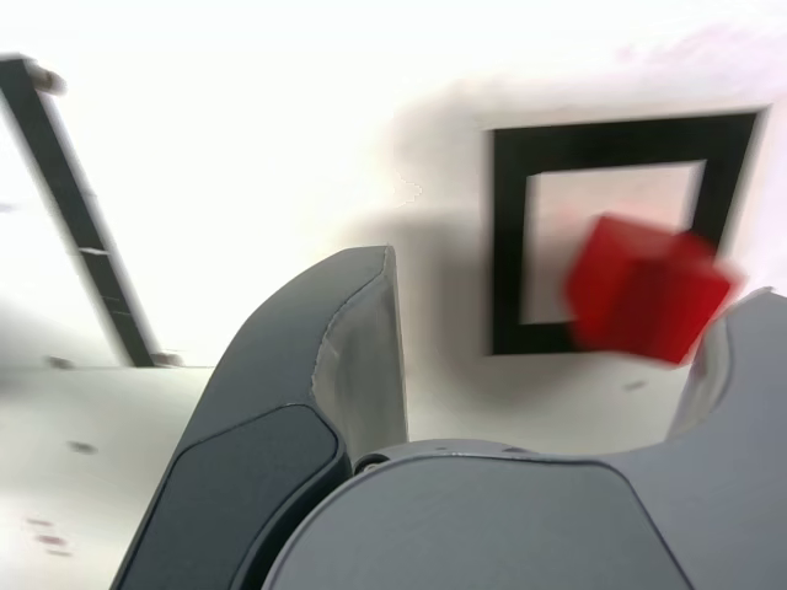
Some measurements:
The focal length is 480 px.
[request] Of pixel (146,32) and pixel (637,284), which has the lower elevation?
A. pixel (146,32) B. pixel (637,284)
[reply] A. pixel (146,32)
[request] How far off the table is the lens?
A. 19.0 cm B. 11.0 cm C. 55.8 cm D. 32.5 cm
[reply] A. 19.0 cm
